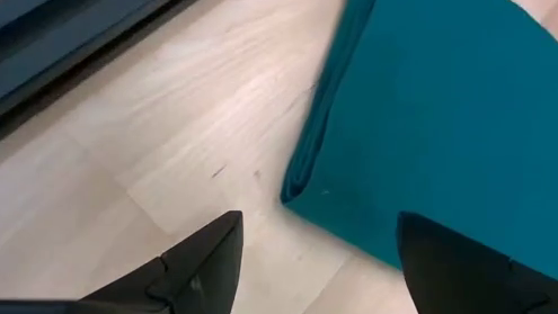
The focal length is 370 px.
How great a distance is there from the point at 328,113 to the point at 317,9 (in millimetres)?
39

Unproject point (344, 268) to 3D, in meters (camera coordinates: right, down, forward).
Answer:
(0.022, 0.037, 0.121)

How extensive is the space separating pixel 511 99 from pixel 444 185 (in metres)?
0.05

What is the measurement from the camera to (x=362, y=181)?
0.400 feet

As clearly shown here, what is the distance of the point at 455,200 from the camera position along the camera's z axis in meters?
0.14

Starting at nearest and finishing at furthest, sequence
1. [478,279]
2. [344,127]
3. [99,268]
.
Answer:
[478,279], [99,268], [344,127]

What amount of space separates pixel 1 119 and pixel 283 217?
3.19 inches

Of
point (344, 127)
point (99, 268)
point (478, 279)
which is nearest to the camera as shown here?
point (478, 279)

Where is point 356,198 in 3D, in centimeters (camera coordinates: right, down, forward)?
(2.6, 1.4, 12.1)

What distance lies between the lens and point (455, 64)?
14.2cm

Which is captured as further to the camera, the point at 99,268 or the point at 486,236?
the point at 486,236

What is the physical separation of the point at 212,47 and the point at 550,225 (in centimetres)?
15.3

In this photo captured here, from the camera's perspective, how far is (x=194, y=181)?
0.11m

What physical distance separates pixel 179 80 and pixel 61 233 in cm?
5.3

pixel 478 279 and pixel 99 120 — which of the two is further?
pixel 99 120

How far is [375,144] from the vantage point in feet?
0.41

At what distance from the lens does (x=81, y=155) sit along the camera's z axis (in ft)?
0.32

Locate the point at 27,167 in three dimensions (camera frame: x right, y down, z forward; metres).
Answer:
(-0.064, 0.003, 0.092)

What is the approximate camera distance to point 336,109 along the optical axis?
0.397 ft

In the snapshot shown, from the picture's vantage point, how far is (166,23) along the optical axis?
4.30 inches

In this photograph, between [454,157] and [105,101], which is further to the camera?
[454,157]

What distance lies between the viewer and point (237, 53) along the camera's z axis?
116 mm

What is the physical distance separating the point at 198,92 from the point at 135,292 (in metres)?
0.07
